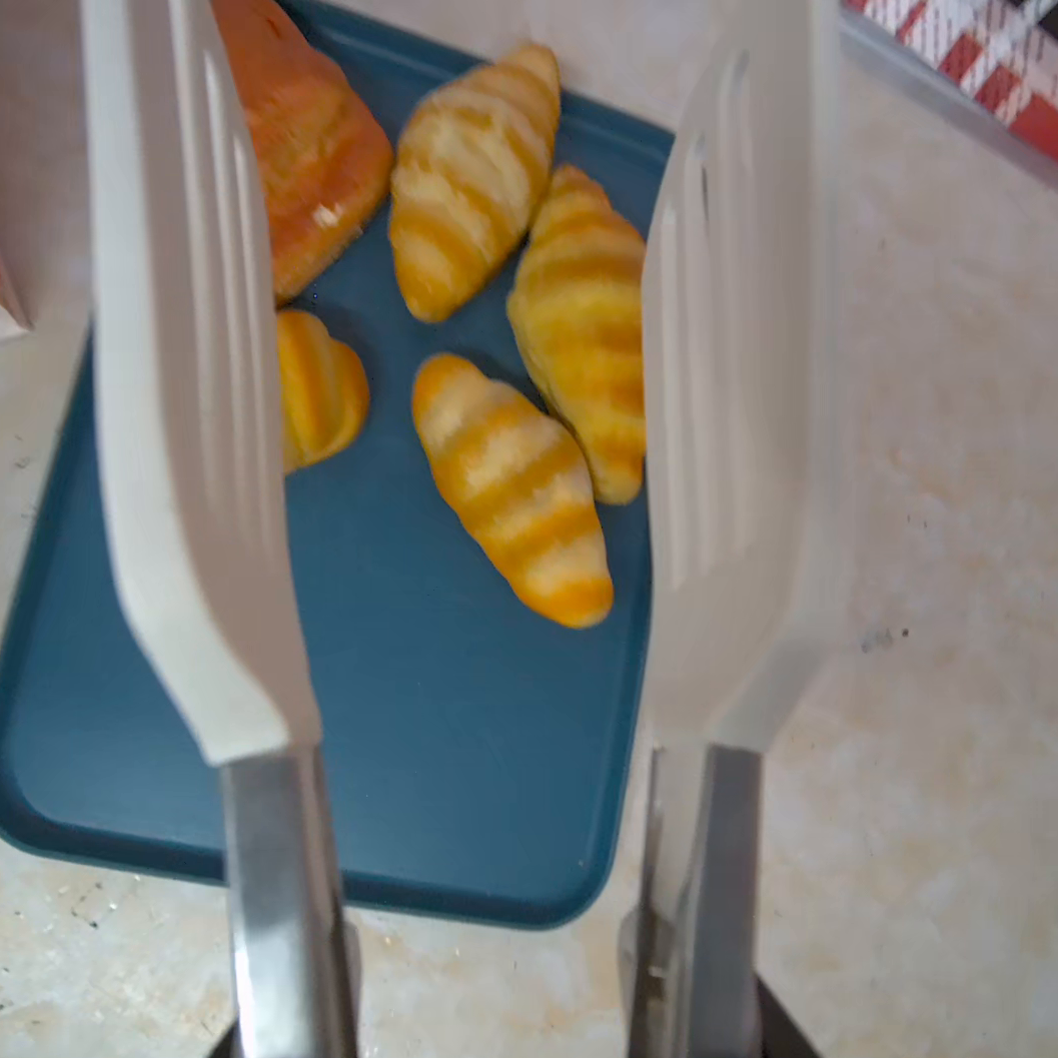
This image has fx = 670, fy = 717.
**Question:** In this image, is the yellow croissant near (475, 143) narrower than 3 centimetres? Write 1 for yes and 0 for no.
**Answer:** 0

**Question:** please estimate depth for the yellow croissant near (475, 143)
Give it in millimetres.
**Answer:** approx. 290 millimetres

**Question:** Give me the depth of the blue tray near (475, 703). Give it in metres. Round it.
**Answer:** approx. 0.31 metres

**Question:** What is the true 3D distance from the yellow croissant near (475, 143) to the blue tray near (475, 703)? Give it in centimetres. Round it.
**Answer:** approx. 23 centimetres

